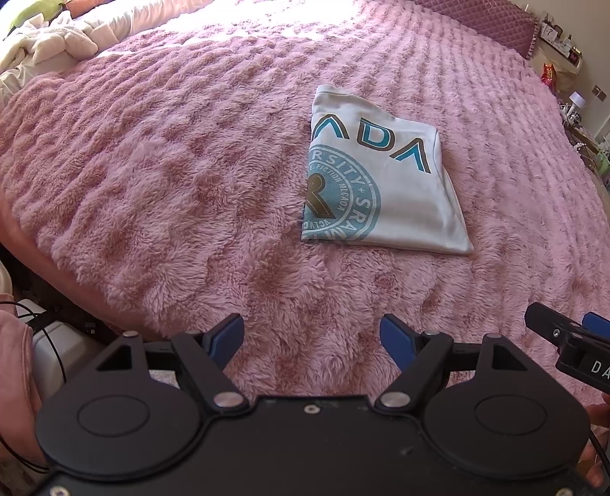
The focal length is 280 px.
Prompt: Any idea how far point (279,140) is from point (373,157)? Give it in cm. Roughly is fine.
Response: 15

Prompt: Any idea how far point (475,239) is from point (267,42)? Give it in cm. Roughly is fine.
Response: 75

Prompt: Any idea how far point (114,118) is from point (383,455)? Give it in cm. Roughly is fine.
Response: 61

